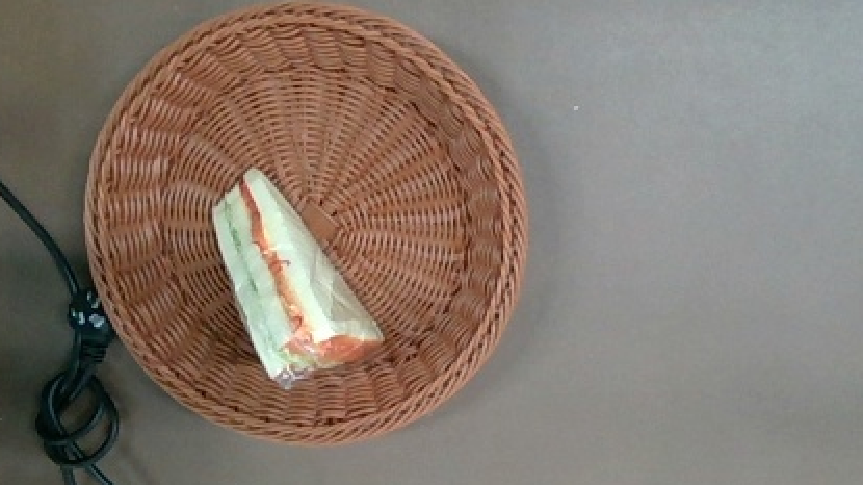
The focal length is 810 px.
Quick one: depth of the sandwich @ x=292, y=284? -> Somewhere near 49.4 cm.
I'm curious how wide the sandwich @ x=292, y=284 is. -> 7.0 cm or so.
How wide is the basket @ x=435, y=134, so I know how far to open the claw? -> Maybe 29.2 cm.
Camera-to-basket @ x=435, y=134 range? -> Close to 55.3 cm.
